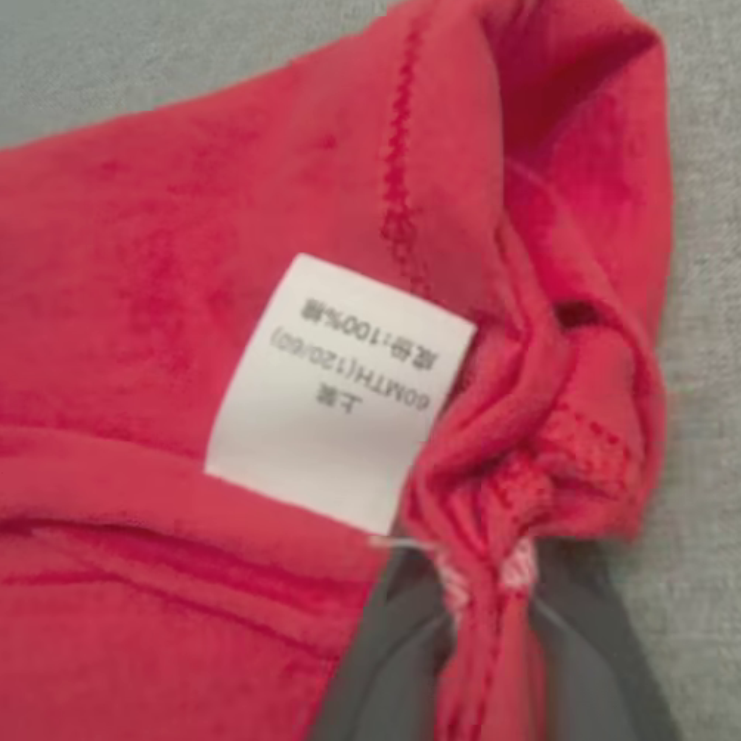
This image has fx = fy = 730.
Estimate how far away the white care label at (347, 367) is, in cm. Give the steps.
Physical size ≈ 3.0 cm
Endpoints: (291, 502), (383, 283)
Size in pixels = √((383 - 291)² + (502 - 283)²) = 238 px
Depth = focal length · physical size / size in pixels = 730 · 3.0 / 238 = 9.2 cm
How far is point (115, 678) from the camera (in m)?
0.09
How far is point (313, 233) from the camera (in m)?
0.10
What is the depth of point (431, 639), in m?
0.07
